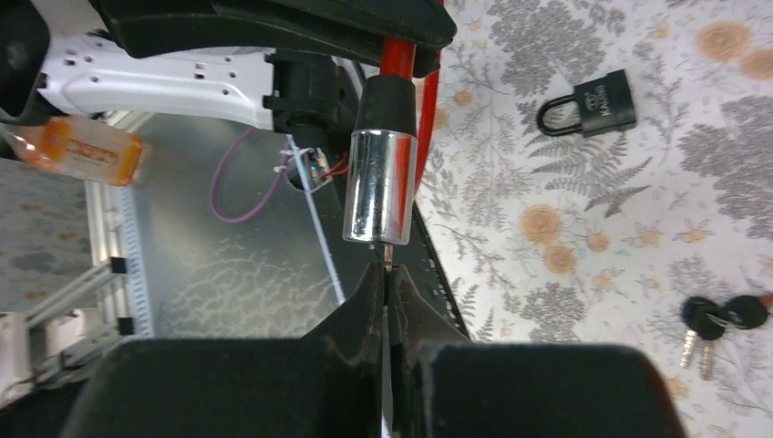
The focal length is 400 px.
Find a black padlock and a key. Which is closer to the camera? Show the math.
Black padlock: at (602, 98), depth ≈ 37.9 cm
Key: at (745, 307), depth ≈ 32.6 cm
Depths: 32.6 < 37.9
Answer: key
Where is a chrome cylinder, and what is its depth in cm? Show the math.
Location: (382, 154)
Edge pixels: (375, 243), (385, 129)
Size in pixels = sqrt((385 - 375)^2 + (243 - 129)^2) = 114 px
True size ≈ 4.0 cm
Distance = focal length * true size / size in pixels = 400 * 4.0 / 114 = 14.0 cm
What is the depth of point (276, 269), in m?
0.534
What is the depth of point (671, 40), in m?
0.386
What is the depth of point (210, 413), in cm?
3.0
